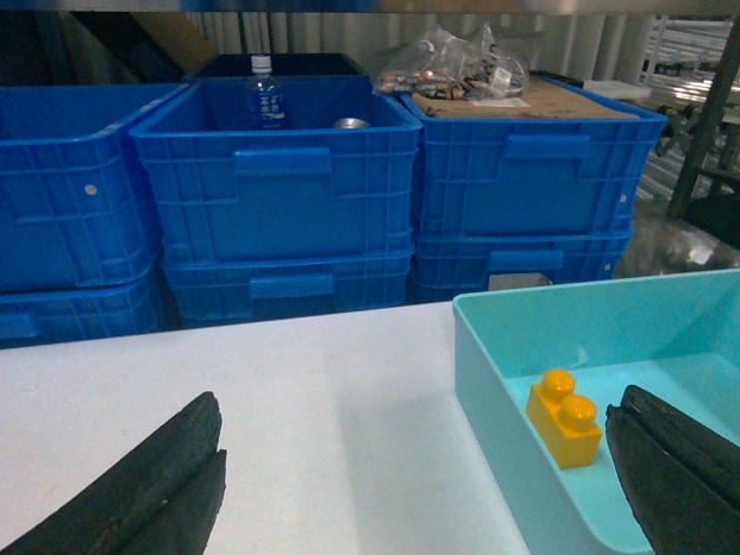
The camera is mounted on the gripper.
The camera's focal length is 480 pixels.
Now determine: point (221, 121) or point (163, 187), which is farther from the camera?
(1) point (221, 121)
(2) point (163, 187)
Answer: (1) point (221, 121)
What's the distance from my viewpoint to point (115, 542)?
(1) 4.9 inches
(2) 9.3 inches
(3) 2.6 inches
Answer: (3) 2.6 inches
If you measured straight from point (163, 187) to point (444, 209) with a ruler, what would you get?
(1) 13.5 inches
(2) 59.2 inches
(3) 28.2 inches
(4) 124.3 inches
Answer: (1) 13.5 inches
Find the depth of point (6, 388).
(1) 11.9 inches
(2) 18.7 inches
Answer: (2) 18.7 inches
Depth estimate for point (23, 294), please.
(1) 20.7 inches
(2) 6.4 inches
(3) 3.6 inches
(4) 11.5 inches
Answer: (1) 20.7 inches
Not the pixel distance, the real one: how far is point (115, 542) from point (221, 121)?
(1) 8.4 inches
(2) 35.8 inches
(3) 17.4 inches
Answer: (2) 35.8 inches
